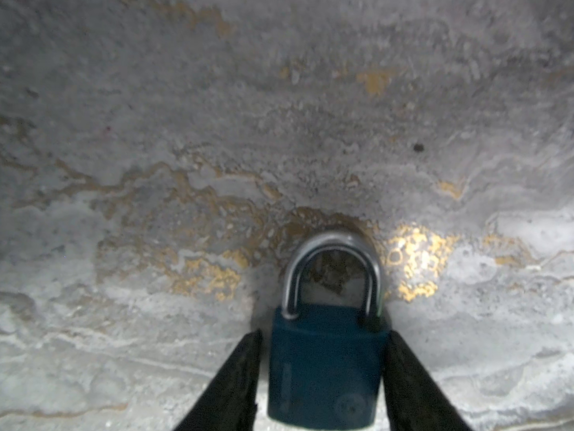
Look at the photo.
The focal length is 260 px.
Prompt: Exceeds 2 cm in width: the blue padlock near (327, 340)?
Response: yes

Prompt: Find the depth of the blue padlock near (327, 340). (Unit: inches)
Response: 3.2 in

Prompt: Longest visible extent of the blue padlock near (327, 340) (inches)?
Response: 2.4 in

